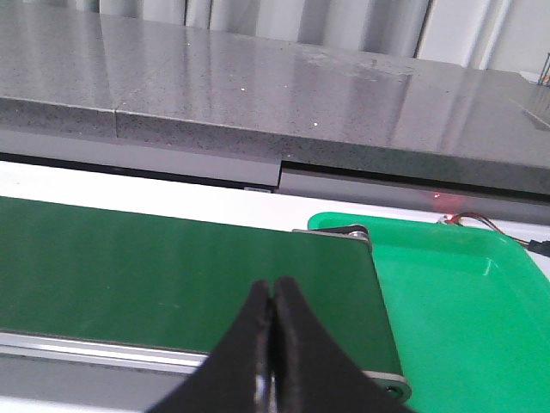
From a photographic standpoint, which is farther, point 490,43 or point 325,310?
point 490,43

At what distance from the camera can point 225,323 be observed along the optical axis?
306 mm

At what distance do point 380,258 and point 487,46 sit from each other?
80.8 cm

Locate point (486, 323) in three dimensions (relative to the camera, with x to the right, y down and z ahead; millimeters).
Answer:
(220, 130, 437)

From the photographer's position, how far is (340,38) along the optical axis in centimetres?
108.3

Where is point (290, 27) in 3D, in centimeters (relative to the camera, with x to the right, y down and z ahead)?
(4.7, -42.3, 106.4)

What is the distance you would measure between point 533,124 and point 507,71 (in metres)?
0.439

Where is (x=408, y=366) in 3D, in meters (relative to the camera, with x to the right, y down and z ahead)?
(0.121, 0.151, 0.380)

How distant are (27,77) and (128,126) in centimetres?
18.3

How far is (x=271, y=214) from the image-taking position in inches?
22.33

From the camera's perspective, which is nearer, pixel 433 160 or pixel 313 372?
pixel 313 372

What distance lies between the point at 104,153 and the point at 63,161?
64mm

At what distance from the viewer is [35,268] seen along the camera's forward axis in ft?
1.078

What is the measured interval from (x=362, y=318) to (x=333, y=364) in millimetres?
270

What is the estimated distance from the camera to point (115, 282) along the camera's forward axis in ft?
1.072

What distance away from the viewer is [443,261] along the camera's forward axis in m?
0.520

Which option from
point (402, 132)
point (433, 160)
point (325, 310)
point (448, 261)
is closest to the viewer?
point (325, 310)

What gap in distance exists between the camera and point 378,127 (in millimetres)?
625

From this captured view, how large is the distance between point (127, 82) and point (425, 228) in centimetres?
47.9

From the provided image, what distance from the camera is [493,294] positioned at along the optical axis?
0.481 m

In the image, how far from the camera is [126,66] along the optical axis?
2.352 feet

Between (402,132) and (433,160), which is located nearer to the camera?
(433,160)

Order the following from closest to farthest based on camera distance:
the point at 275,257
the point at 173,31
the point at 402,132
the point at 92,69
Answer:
the point at 275,257 < the point at 402,132 < the point at 92,69 < the point at 173,31
